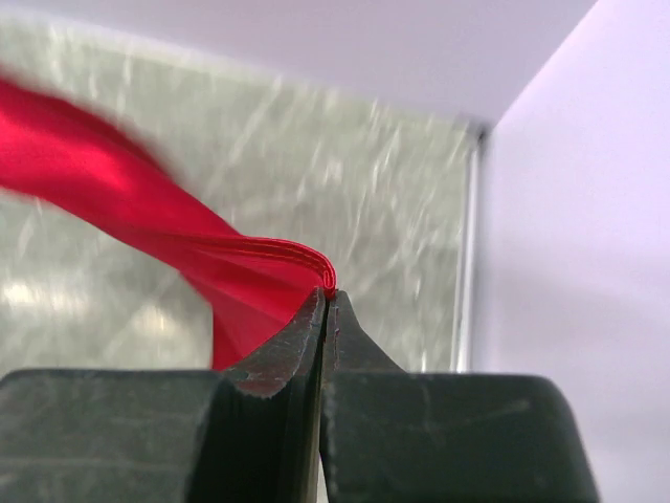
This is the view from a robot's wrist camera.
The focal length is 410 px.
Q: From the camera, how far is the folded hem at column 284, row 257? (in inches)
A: 5.3
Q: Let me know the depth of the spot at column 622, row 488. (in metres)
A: 0.319
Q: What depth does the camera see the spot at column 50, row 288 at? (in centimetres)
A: 52.5
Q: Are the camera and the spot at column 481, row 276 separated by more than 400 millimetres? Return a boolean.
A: true
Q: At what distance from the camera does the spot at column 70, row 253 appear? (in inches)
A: 21.4
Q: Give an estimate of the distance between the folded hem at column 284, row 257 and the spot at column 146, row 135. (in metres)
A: 0.577
